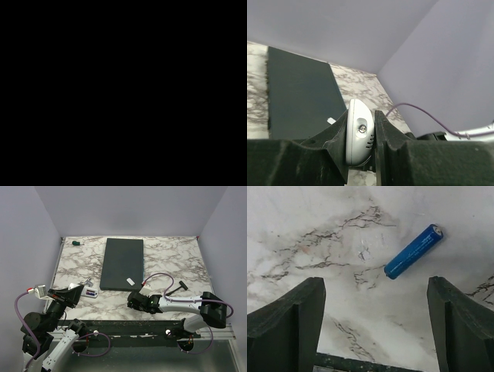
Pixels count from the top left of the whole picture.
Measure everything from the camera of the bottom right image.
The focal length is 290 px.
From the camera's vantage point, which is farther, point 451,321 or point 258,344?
point 451,321

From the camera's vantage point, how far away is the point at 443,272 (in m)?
0.17

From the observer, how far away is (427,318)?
0.631 feet

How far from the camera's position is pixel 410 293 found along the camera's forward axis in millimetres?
191

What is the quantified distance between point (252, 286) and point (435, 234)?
0.566ft

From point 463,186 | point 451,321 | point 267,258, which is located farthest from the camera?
point 267,258

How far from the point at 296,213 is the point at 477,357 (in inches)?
6.59

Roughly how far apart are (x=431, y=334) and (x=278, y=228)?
0.437 feet

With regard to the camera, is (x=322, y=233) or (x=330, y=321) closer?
(x=322, y=233)

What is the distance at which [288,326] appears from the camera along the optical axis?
0.323 feet

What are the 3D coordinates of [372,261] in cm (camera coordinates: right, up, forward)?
(0.1, 1.2, 19.3)

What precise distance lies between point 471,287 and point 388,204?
7.0 cm

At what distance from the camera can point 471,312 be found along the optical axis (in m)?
0.10

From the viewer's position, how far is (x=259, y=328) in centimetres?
8.7

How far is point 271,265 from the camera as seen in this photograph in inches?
9.37

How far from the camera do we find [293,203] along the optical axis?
20.4 cm

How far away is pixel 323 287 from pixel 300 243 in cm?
7.8

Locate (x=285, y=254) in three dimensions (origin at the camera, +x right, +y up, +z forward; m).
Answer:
(-0.064, 0.019, 0.226)

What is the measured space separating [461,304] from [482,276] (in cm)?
7.1

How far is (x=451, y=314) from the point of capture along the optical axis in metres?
0.10

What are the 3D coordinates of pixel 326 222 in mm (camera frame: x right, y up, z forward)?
(-30, 39, 198)

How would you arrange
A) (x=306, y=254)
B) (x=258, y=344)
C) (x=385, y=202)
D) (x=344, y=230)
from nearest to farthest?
1. (x=258, y=344)
2. (x=385, y=202)
3. (x=344, y=230)
4. (x=306, y=254)
